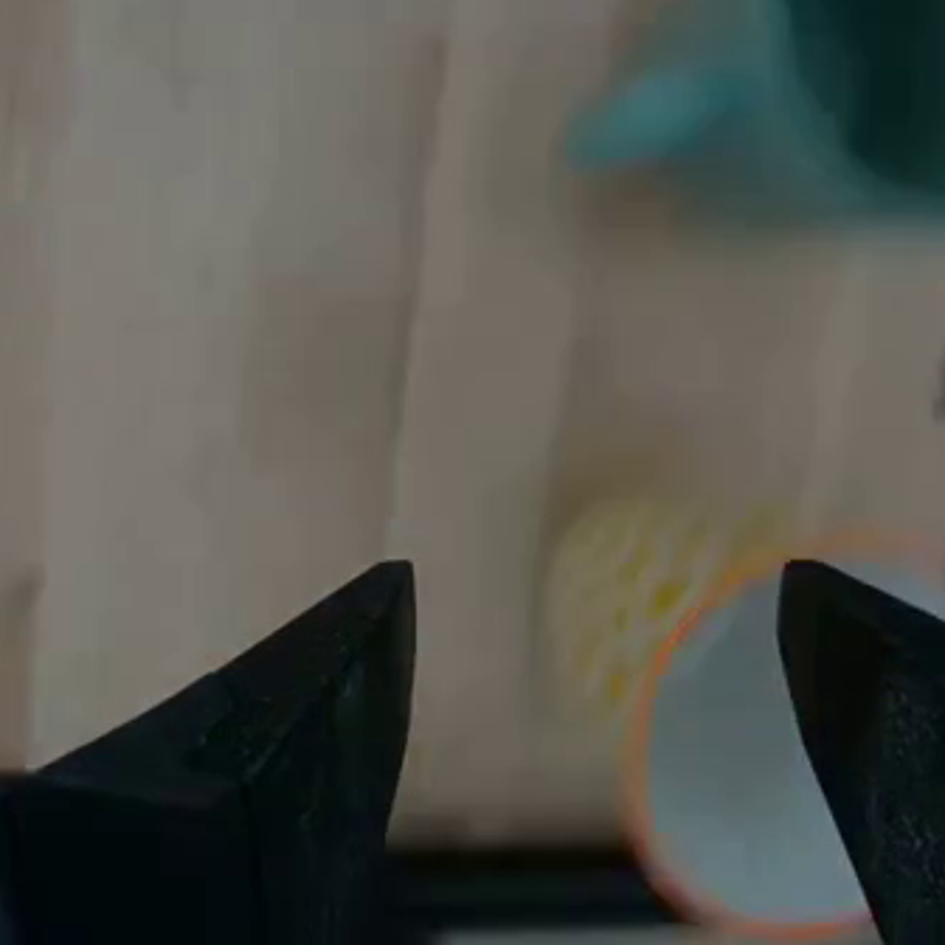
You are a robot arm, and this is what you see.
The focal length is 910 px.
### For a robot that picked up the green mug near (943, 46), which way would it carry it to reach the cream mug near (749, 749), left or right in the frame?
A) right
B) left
B

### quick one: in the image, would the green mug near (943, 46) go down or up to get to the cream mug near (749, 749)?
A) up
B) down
B

